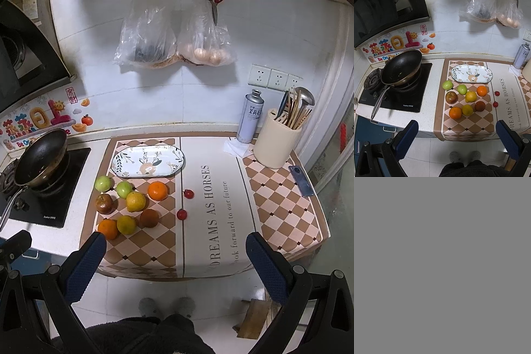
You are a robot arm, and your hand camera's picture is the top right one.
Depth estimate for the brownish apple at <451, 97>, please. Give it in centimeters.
Approximately 48.1 cm

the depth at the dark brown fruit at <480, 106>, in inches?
Approximately 17.2 in

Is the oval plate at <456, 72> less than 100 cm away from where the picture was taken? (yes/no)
Yes

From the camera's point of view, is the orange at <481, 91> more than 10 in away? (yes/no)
Yes

